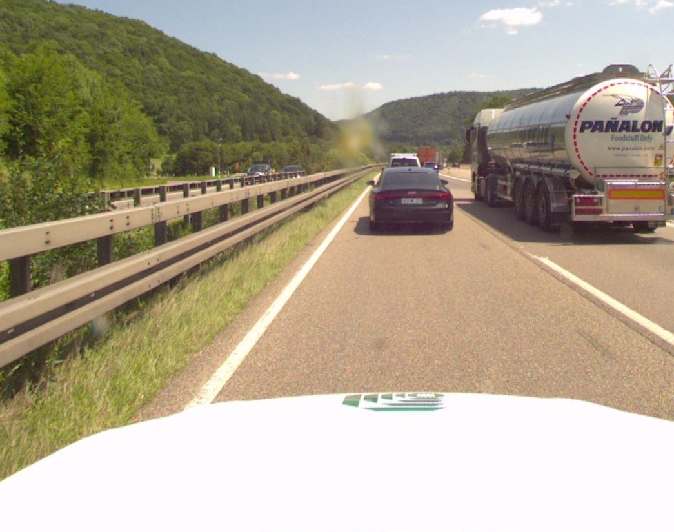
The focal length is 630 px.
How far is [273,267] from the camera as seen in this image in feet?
29.2

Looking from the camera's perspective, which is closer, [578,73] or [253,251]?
[253,251]

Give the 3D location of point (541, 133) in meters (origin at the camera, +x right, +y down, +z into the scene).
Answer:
(4.73, -2.99, 13.76)

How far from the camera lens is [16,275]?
15.1 feet

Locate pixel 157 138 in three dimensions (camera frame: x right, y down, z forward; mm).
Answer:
(-18799, -13563, 66856)

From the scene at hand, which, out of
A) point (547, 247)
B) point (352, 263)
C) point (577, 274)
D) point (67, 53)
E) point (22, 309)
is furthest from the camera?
point (67, 53)

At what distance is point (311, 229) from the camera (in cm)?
1335

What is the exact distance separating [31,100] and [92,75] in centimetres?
1461

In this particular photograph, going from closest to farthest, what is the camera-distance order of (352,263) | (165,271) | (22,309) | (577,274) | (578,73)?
1. (22,309)
2. (165,271)
3. (577,274)
4. (352,263)
5. (578,73)

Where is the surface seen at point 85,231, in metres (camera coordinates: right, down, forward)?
(-1.96, -0.30, 5.13)

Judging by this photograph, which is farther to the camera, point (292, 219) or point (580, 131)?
point (292, 219)

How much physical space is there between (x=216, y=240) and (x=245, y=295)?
3.74ft

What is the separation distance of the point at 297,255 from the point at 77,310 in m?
5.98

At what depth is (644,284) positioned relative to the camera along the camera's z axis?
293 inches

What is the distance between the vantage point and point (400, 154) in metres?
28.8

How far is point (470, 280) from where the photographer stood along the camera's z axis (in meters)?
7.97

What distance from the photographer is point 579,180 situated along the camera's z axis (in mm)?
12472

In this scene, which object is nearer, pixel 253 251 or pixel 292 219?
pixel 253 251

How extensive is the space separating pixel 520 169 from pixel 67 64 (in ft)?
155

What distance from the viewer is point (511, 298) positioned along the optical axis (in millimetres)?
6910

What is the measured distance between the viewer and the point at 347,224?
1500 centimetres

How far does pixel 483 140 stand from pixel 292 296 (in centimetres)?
1768

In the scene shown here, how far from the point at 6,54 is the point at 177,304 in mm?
52705
